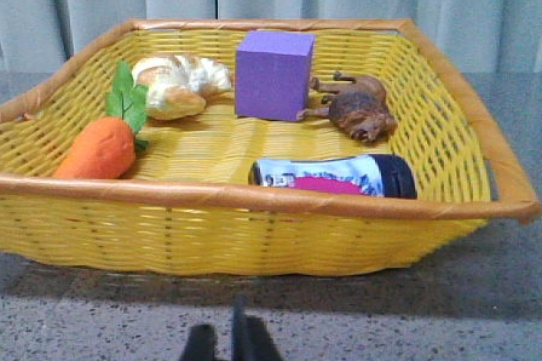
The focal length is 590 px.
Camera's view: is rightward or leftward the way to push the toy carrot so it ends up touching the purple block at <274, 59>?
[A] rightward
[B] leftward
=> [A] rightward
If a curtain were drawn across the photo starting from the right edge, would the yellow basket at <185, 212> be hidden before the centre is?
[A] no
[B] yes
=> [A] no
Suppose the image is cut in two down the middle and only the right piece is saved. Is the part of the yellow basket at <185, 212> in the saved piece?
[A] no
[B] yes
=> [A] no
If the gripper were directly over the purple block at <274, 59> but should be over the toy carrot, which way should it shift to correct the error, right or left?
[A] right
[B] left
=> [B] left
